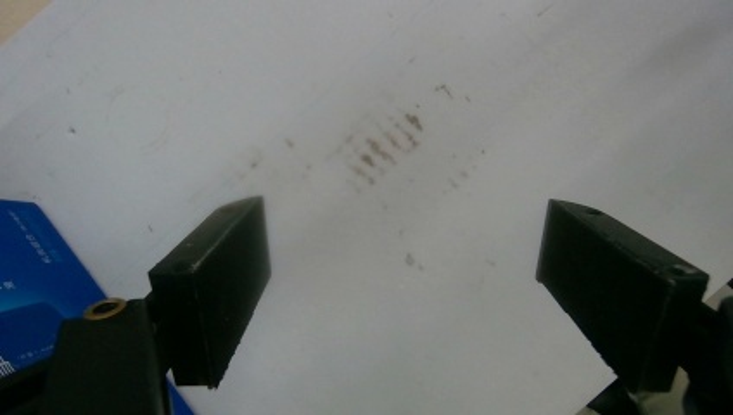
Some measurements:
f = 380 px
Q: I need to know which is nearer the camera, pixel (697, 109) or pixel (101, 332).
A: pixel (101, 332)
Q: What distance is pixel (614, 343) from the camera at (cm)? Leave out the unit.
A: 7.7
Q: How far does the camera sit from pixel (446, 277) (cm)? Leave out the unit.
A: 27.5
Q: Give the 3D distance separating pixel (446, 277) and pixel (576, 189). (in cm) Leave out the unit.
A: 11.5
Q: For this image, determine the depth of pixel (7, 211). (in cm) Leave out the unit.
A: 26.3
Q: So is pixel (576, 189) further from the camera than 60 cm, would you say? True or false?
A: false
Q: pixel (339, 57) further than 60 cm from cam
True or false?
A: false
